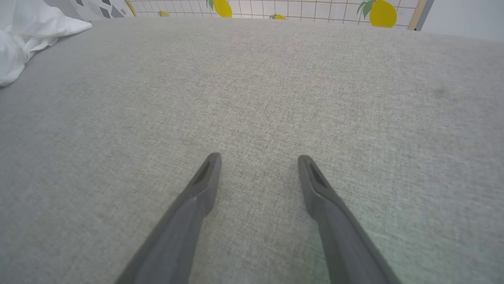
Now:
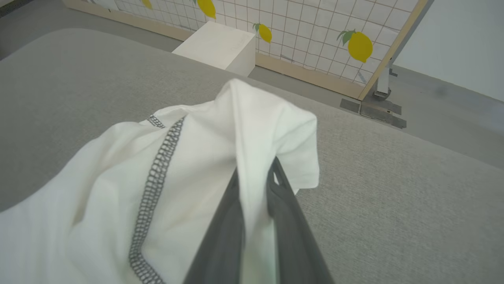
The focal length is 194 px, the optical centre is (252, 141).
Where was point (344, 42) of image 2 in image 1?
[365, 14]
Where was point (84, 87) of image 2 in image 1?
[117, 35]
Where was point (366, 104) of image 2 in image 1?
hidden
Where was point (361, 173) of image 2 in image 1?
[435, 49]
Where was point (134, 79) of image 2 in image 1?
[165, 23]
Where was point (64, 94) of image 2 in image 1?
[98, 41]
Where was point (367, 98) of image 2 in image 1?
hidden
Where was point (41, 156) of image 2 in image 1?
[71, 79]
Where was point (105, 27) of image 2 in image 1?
hidden
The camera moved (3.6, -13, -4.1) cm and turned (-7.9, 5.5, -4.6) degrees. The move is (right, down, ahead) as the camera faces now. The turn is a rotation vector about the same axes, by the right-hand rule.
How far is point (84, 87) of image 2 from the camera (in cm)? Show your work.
In image 1: (117, 35)
Lens distortion: too large to triangulate
Depth by eye ≈ 27.4 cm
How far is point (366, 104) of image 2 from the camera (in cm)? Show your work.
In image 1: hidden, so can't triangulate
Depth by eye ≈ 69.3 cm
